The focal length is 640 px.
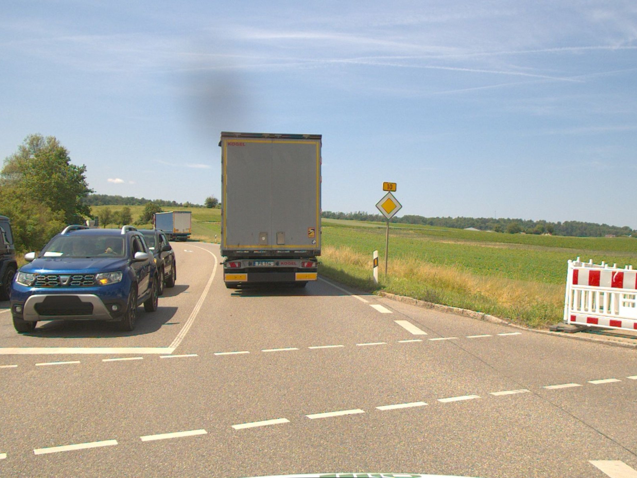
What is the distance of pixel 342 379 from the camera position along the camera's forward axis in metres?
7.20

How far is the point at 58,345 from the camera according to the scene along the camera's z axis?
9.10 m

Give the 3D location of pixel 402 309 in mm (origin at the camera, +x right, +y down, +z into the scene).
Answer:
(1800, 1443, 13787)

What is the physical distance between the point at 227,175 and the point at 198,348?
7.49 m

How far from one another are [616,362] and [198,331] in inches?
246

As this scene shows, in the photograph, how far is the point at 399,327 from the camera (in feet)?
36.7

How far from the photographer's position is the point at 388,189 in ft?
62.8

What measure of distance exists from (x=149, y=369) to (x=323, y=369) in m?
2.04

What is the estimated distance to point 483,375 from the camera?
24.4ft

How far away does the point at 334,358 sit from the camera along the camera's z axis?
27.4 ft

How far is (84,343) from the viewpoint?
9.28 meters

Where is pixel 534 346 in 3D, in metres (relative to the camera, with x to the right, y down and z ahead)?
(3.16, 1.50, 9.34)

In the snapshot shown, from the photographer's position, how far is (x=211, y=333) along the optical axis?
10.4 meters

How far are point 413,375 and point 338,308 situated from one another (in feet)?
21.8

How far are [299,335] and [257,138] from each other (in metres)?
6.78

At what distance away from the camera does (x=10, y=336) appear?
10.0m

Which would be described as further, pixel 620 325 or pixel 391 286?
pixel 391 286

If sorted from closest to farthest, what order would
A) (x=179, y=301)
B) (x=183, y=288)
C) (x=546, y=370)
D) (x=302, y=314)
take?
1. (x=546, y=370)
2. (x=302, y=314)
3. (x=179, y=301)
4. (x=183, y=288)

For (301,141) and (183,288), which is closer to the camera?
(301,141)

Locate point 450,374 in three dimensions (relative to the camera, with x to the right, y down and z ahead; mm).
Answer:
(1522, 1494, 7400)

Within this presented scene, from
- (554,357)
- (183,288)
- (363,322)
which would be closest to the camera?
(554,357)

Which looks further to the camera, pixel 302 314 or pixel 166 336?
pixel 302 314

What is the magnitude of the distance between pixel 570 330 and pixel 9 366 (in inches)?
329
